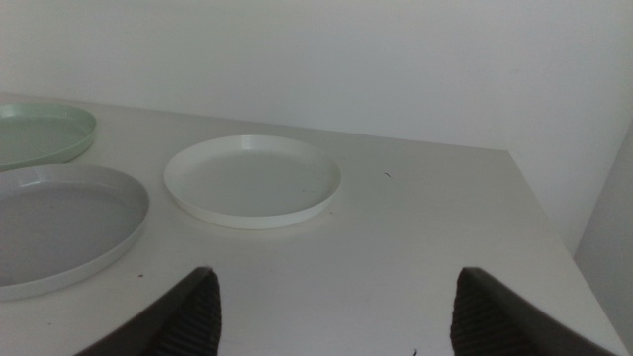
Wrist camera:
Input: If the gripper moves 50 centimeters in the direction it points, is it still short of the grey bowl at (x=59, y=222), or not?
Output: No
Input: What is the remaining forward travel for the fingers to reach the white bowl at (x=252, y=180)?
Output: Approx. 36.4 centimeters
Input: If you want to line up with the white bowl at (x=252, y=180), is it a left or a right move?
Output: Left
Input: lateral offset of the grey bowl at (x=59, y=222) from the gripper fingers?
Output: 23.8 centimeters left
